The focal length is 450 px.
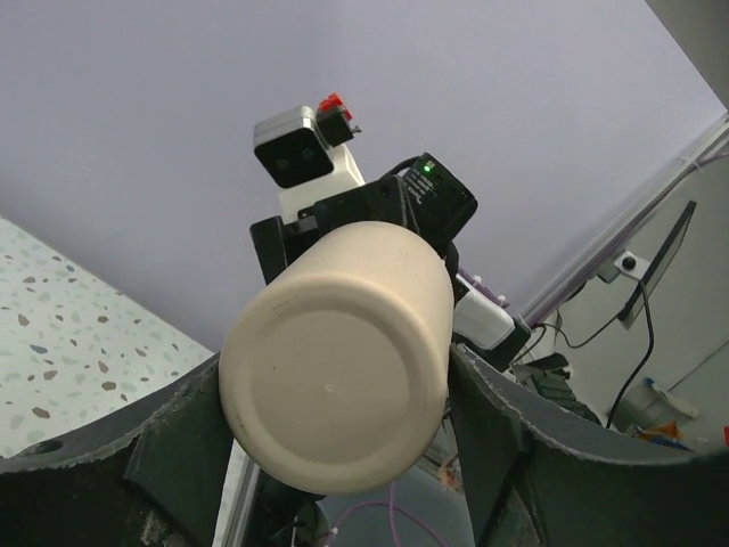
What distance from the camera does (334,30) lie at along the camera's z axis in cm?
68.6

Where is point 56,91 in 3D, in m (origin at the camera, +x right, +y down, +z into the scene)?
(-0.516, -0.303, 0.717)

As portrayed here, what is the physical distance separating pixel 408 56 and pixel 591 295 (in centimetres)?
203.8

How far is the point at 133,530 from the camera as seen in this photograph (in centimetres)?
7.5

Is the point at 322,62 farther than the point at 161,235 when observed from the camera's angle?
No

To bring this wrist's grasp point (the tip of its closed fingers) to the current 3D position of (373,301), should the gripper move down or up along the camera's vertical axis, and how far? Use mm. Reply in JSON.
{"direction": "up", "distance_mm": 18}

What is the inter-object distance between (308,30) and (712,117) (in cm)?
69.5

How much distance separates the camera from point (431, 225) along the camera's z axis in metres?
0.355

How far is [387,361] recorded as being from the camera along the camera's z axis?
11.4 cm

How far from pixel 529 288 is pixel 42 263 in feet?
2.786

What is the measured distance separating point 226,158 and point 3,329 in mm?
404

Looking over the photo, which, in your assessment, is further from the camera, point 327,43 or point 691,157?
point 691,157

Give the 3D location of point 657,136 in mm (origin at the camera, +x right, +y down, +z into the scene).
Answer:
(493, -243, 757)

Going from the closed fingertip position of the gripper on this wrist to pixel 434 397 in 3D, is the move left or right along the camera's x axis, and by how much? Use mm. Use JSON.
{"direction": "right", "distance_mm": 24}

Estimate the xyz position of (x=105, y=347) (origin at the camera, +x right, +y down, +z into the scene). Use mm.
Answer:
(-405, 106, 669)

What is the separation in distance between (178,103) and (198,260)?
10.81 inches

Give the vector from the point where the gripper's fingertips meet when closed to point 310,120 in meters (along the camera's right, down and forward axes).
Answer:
(-0.029, -0.120, 0.122)

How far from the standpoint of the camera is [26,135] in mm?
740

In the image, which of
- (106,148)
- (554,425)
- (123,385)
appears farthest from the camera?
(106,148)

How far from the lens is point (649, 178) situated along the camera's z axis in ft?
2.577

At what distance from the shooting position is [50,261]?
0.726 meters

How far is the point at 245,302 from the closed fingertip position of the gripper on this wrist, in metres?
0.750

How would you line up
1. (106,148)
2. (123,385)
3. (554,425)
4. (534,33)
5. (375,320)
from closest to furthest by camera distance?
(554,425) → (375,320) → (123,385) → (534,33) → (106,148)

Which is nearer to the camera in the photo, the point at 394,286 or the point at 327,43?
the point at 394,286

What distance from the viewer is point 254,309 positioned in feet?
0.377

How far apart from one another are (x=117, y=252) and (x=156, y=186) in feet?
0.492

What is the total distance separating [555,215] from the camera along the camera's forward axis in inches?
31.69
